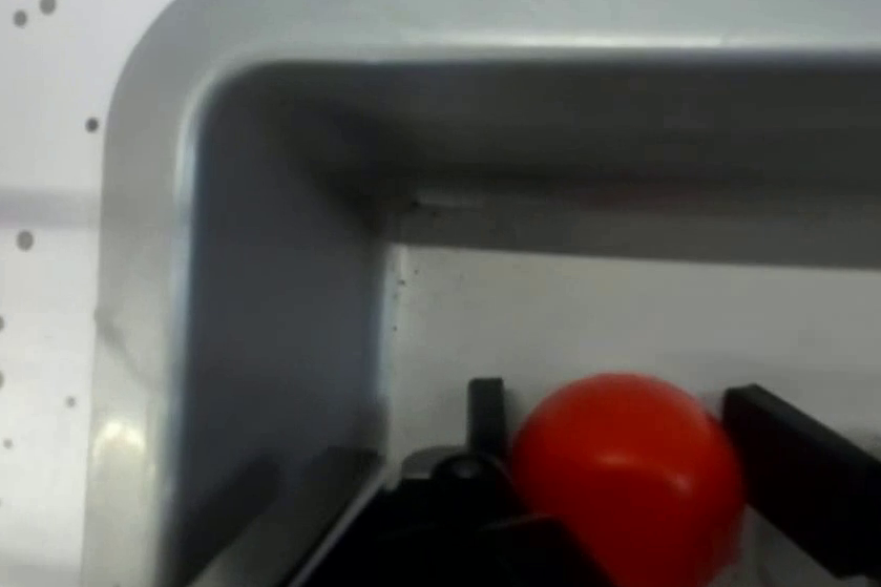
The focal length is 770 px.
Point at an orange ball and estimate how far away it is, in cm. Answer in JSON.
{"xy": [624, 460], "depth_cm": 13.9}
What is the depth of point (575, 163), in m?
0.150
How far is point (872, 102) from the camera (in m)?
0.109
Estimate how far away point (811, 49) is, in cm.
9.7
